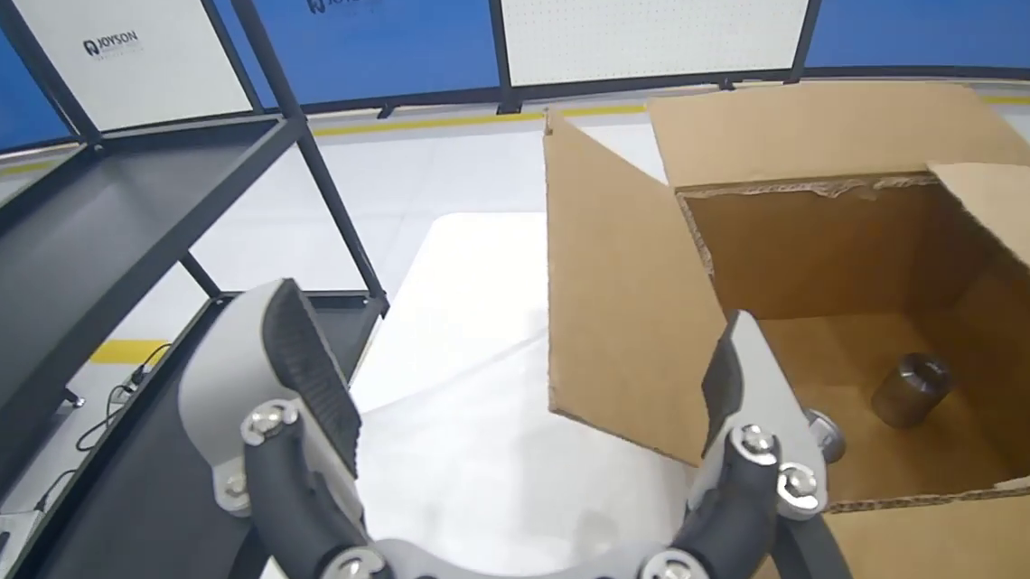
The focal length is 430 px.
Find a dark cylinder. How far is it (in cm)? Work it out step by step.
Position in the image: (912, 390)
Opposite edges: (882, 421), (939, 360)
Span in pixels = sqrt((939 - 882)^2 + (421 - 360)^2) = 83 px
Actual span: about 6.3 cm
Depth = focal length * actual span / span in pixels = 430 * 6.3 / 83 = 32.6 cm
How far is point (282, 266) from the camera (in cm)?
156.6
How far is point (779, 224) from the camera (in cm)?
34.1
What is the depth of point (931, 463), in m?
0.31
